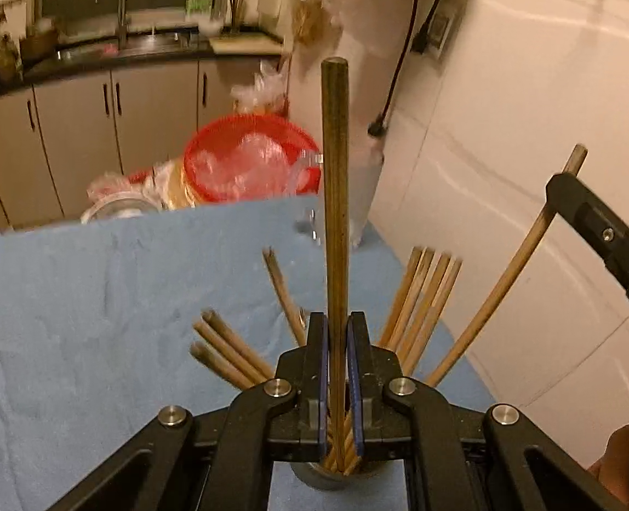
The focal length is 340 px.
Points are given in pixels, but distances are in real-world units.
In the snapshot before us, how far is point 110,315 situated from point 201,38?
4.578 feet

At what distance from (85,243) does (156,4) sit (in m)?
1.646

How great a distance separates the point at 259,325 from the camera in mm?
384

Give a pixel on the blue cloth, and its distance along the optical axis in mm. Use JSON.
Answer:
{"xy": [85, 326], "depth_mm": 328}

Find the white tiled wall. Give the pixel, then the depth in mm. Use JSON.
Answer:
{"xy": [578, 133], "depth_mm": 283}

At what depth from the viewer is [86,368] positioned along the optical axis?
29.2 cm

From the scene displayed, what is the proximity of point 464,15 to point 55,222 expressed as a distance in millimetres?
1807

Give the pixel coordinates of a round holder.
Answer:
[326,476]

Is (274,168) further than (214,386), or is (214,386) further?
(274,168)

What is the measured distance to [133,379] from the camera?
0.302m

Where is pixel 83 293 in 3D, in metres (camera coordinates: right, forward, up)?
(-0.299, 0.358, -0.054)

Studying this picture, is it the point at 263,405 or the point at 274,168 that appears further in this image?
the point at 274,168

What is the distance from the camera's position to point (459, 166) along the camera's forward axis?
487 mm

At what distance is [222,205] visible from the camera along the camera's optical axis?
529 mm

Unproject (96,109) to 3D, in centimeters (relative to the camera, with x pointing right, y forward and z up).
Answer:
(-89.4, 105.2, 57.0)

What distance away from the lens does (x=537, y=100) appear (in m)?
0.325

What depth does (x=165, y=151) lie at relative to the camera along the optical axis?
51.83 inches

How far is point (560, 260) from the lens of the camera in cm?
34.3

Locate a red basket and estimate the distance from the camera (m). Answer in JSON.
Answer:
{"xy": [244, 155], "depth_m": 0.704}

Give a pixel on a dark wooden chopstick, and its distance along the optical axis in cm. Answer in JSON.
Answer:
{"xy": [335, 188], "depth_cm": 8.5}

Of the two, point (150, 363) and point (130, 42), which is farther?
point (130, 42)

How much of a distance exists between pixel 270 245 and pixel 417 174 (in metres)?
0.307
